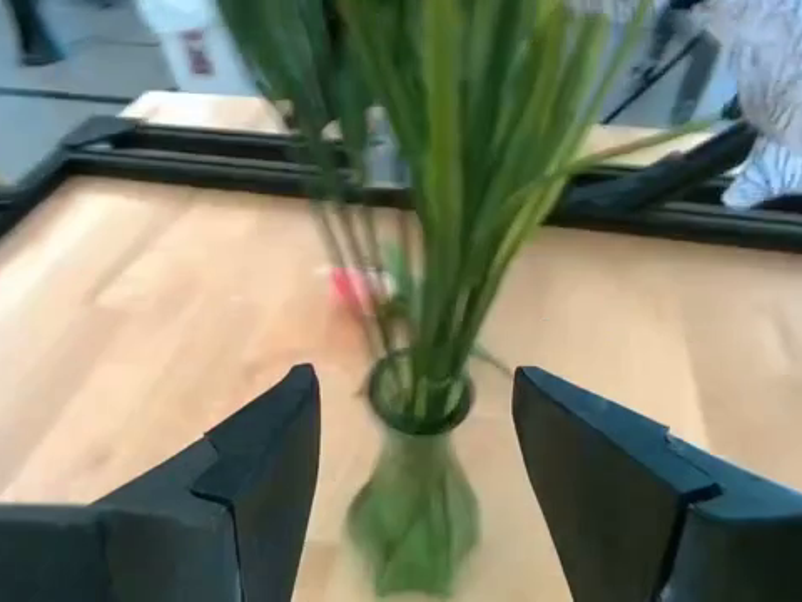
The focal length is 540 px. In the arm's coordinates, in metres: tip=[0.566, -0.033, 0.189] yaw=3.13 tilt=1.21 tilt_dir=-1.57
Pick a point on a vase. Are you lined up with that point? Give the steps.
Vase: pixel (426, 557)
Where the gripper would land, going straight down: below the image
Gap right in the image ≈ 0.015 m
Gap up in the image ≈ 0.042 m
Image right, in the arm's axes = (cos(yaw), sin(yaw)) = (cos(3.13), sin(3.13)) = (-1.000, 0.012)
Image up, in the arm's axes = (-sin(yaw), cos(yaw)) = (-0.012, -1.000)
Move = gap right * image right + gap up * image up = 0.015 * (-1.000, 0.012) + 0.042 * (-0.012, -1.000) = (-0.016, -0.042) m
New position = tip + move = (0.566, -0.033) + (-0.016, -0.042) = (0.550, -0.075) m
Length of the move = sqrt((-0.016)^2 + (-0.042)^2) = 0.045 m
Lined up (within 0.02 m)? 0.045 >= 0.02, so no
